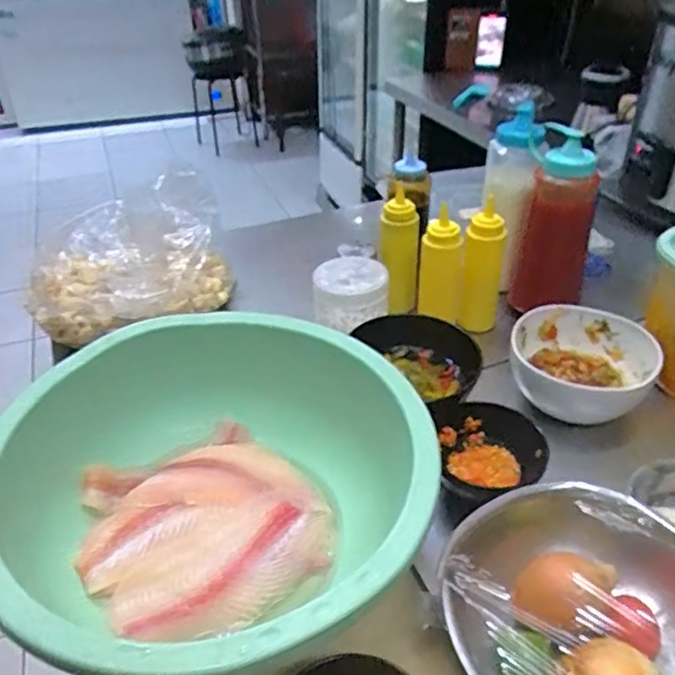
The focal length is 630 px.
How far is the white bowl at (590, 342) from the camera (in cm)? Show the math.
Opposite edges: (509, 358), (664, 358)
Physical size ≈ 17.6 cm
Size in the image = 664 - 509 = 155 px
Depth = focal length × physical size / size in the image = 630 × 17.6 / 155 = 71.5 cm
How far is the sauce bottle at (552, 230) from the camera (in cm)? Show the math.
Opposite edges: (553, 122), (525, 312)
Physical size ≈ 23.9 cm
Size in the image = √((553 - 525)² + (312 - 122)²) = 192 px
Depth = focal length × physical size / size in the image = 630 × 23.9 / 192 = 78.4 cm
